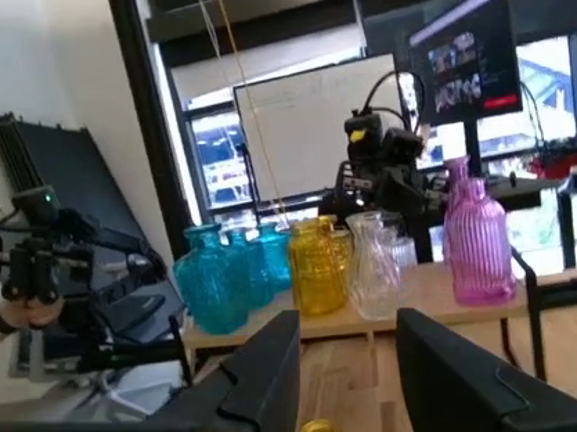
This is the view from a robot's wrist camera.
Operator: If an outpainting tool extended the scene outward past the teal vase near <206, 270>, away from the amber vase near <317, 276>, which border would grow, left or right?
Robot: Left
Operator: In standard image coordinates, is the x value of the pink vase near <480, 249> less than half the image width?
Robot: No
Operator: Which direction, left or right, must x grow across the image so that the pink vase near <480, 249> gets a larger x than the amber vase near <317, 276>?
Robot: Right
